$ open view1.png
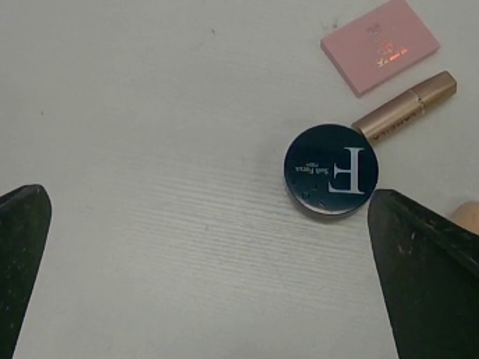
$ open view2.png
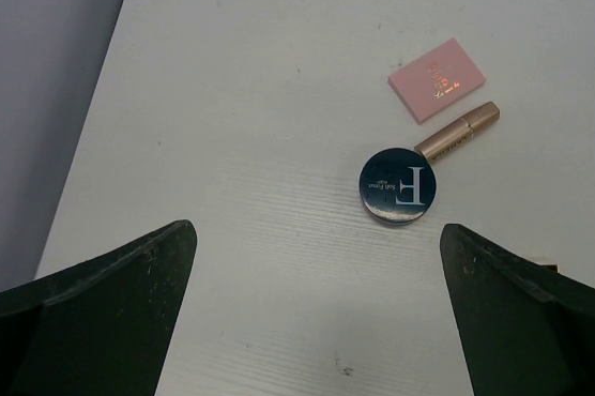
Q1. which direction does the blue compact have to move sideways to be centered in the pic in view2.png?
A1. Left.

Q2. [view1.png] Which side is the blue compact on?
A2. Right.

